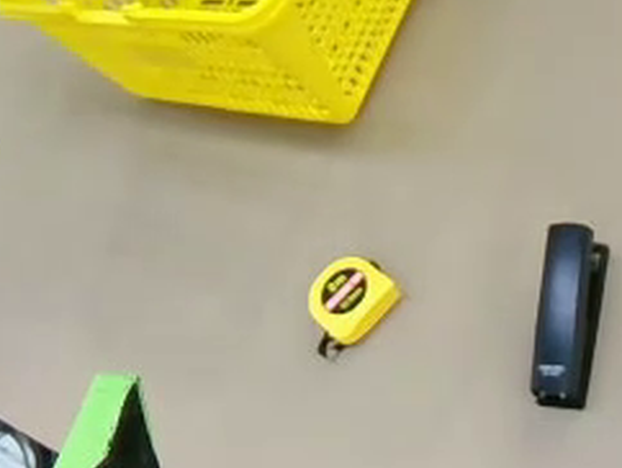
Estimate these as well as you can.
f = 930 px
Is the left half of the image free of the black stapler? yes
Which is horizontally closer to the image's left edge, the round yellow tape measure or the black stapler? the round yellow tape measure
